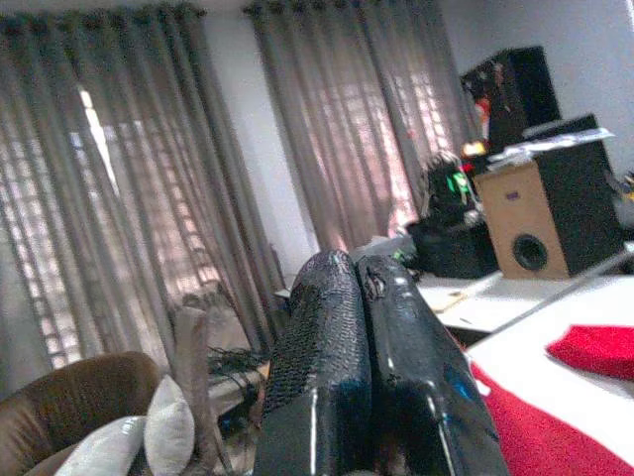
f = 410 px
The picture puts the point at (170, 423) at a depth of 121.4 cm.
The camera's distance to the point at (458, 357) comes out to 6.4 cm.
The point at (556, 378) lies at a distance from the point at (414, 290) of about 71.1 cm.
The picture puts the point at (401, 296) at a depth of 7.3 cm.
